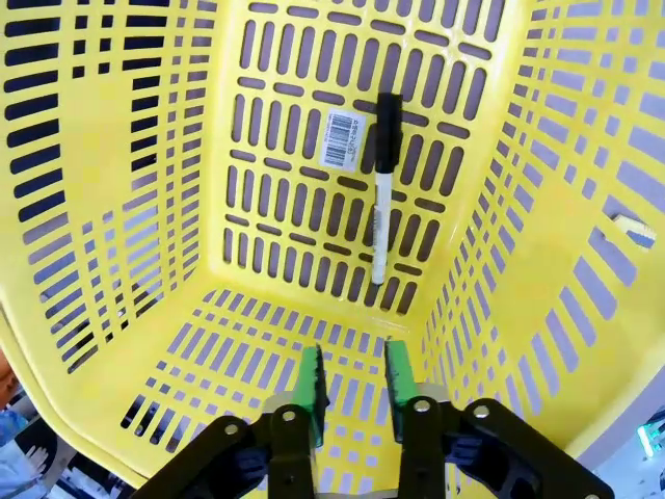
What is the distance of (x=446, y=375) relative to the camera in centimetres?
21.1

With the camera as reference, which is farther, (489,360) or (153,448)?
(153,448)

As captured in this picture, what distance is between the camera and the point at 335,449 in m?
0.21

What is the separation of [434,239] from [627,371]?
0.19 m

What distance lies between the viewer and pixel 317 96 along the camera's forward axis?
23.2cm

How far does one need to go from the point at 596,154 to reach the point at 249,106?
0.21 metres

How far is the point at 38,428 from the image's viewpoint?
1.06 m

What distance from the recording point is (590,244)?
107 millimetres

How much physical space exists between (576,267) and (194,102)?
0.24 meters

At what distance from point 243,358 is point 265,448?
175 mm

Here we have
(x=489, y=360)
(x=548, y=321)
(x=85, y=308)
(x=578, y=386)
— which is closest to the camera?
(x=578, y=386)

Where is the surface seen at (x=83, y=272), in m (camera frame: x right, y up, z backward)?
(-0.139, -0.011, -0.179)

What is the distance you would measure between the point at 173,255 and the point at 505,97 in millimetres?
249

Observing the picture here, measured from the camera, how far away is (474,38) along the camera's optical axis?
191 mm

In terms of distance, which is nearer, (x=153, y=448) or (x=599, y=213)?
(x=599, y=213)

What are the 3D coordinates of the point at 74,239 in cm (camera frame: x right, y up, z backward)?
(-13.6, 0.7, -16.7)

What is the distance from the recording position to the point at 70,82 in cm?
13.1

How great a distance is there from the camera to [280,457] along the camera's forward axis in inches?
3.26

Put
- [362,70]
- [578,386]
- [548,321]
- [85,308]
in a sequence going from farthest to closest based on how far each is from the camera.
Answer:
[362,70]
[85,308]
[548,321]
[578,386]

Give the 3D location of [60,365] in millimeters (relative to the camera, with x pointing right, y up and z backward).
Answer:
(-158, -65, -173)

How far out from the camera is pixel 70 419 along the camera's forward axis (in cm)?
17.9

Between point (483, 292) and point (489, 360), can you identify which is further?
point (483, 292)

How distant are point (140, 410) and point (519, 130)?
0.937 ft
